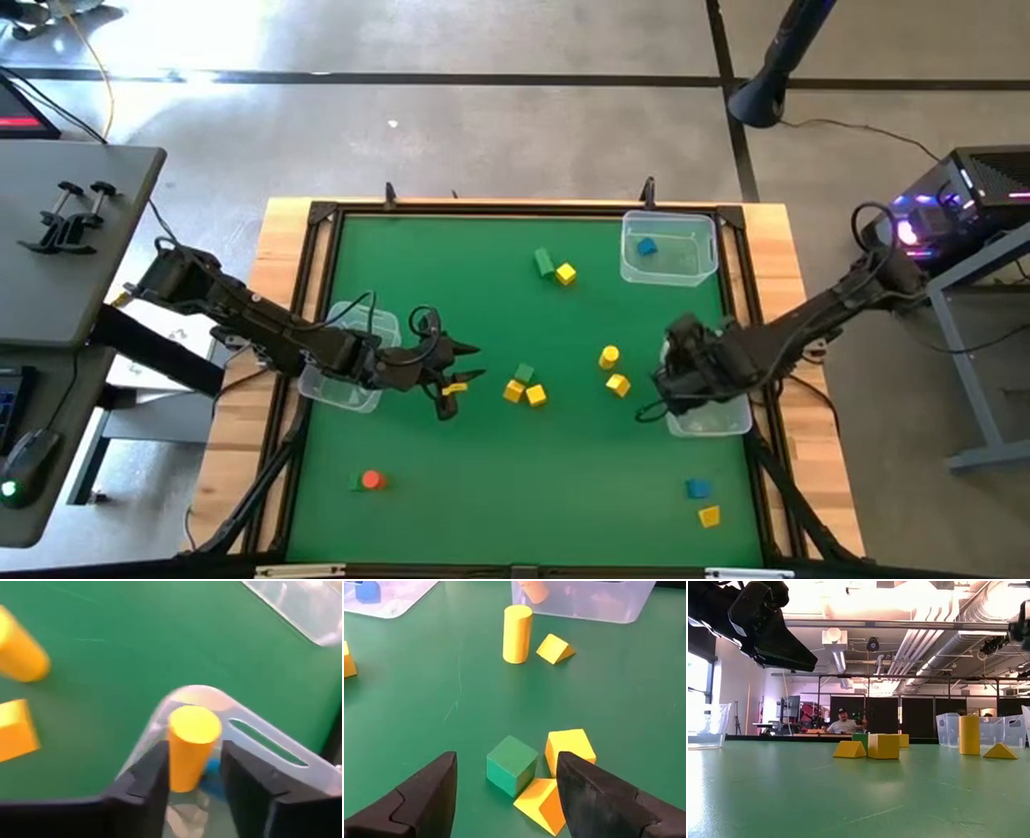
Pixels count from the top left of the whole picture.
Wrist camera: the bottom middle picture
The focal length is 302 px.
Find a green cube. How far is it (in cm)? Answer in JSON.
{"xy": [511, 765], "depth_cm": 22.5}
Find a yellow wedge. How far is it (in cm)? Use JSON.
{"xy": [541, 807], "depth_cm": 21.5}
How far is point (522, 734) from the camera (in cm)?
28.6
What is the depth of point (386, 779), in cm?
25.5
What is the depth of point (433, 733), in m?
0.289
